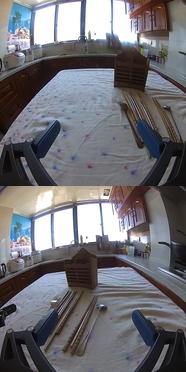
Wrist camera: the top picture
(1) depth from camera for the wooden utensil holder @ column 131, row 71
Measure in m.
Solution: I'd say 0.349 m.
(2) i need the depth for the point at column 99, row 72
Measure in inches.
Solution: Depth: 23.7 in.
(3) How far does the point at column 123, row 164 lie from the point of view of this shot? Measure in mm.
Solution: It's about 119 mm away.
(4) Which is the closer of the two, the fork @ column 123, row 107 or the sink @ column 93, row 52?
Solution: The fork.
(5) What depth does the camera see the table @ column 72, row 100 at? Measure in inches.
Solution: 12.3 in.
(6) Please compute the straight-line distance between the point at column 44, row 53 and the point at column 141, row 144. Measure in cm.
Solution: roughly 225.8 cm
